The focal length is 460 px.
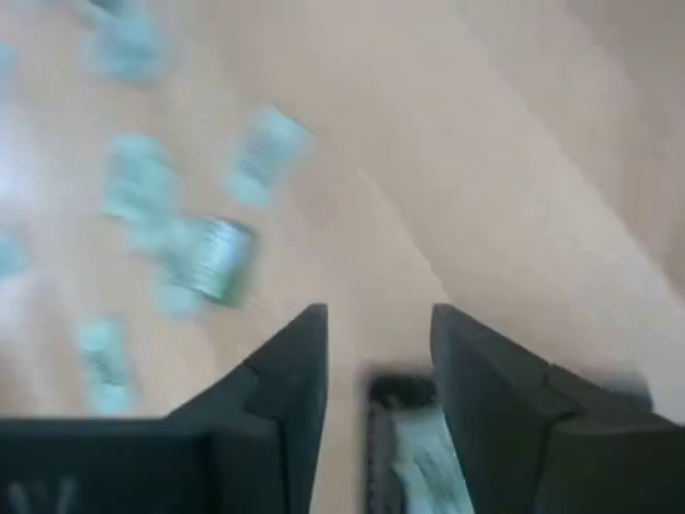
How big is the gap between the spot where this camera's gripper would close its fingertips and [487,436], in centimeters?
3.8

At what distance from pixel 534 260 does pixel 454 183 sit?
0.060 meters

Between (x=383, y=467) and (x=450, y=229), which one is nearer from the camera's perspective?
(x=383, y=467)

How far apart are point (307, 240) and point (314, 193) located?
0.029 metres

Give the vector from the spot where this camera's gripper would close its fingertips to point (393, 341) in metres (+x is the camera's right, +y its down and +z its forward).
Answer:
(0.021, 0.028, 0.150)

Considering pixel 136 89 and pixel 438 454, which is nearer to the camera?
pixel 438 454

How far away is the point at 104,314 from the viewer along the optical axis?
0.306 meters

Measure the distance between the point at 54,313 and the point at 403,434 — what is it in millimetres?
249

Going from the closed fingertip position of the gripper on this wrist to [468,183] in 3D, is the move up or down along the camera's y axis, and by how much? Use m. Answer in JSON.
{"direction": "up", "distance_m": 0.059}

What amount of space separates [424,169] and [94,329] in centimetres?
23.6

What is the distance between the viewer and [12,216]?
339 mm

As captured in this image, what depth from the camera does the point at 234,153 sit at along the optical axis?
30.1 centimetres

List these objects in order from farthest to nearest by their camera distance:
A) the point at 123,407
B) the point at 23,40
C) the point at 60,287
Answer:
the point at 23,40, the point at 60,287, the point at 123,407

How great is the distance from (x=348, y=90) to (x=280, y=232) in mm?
97

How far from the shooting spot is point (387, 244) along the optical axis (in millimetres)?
269

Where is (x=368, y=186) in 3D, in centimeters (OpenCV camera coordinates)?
(1.5, -4.1, 27.7)

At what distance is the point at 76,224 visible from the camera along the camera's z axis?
32.3cm

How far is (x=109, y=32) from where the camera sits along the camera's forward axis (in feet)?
1.124

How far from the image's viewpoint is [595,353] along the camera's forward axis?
236 mm

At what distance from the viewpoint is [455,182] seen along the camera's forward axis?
0.265m

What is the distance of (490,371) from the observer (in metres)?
0.076

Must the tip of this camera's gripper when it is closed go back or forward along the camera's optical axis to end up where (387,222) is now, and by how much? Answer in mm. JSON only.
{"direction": "forward", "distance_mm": 161}

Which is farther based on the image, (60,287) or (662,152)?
(60,287)

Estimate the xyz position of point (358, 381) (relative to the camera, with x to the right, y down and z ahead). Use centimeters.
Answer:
(0.9, 6.9, 26.1)

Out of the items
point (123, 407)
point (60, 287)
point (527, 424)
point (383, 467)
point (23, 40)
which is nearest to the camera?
point (527, 424)

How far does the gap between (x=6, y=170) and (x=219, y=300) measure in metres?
0.212

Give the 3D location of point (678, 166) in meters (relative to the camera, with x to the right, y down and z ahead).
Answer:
(0.169, -0.046, 0.240)
